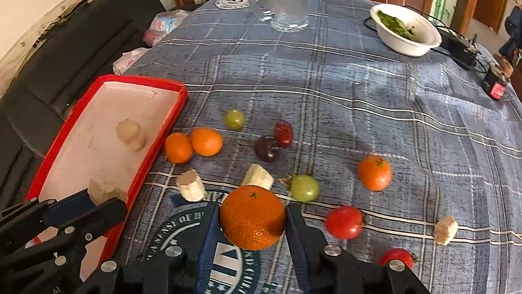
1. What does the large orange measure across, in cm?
About 3cm
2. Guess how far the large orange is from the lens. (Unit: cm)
About 10cm
